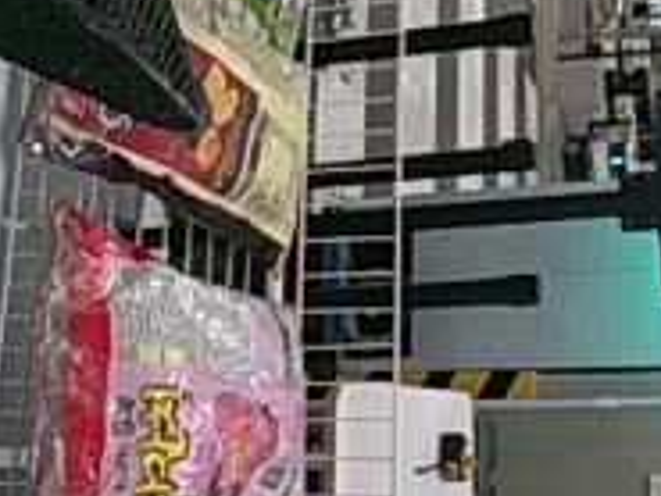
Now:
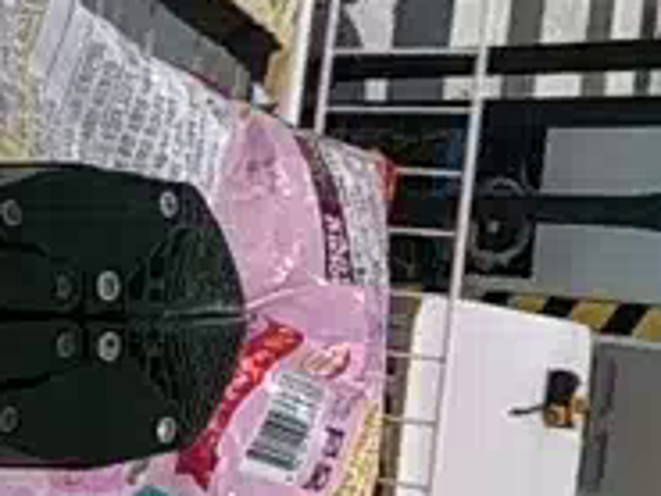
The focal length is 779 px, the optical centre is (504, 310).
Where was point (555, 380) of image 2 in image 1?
[446, 441]
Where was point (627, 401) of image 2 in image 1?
[509, 455]
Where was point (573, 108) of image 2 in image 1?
[437, 213]
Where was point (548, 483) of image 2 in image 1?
out of view
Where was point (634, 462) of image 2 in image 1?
out of view
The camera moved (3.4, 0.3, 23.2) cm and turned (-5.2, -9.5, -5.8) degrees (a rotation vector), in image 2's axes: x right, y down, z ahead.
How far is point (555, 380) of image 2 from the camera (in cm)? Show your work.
In image 1: (446, 441)
Lens distortion: small
With the camera's turn undone = (446, 441) rotated by (5.2, 9.5, 5.8) degrees = (566, 369)
Disparity in x = 566 - 555 = 11 px
Pixels from centre = 566 - 504 = 62 px
Depth = (focal length · move right - pixels from centre · move ahead) / disparity = (779 · 3.4 - 62 · 23.2) / 11 = (2648.6 - 1438.4) / 11 = 1210.2 / 11 = 110.0 cm
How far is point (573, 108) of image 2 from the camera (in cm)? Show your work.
In image 1: (437, 213)
Lens distortion: small
With the camera's turn undone = (437, 213) rotated by (5.2, 9.5, 5.8) degrees = (580, 140)
Disparity in y = 140 - 108 = 32 px
Pixels from centre = 140 - 310 = -170 px
Depth = (focal length · move down - pixels from centre · move ahead) / disparity = (779 · 0.3 - (-170) · 23.2) / 32 = (233.7 - (-3944)) / 32 = 4177.7 / 32 = 130.6 cm
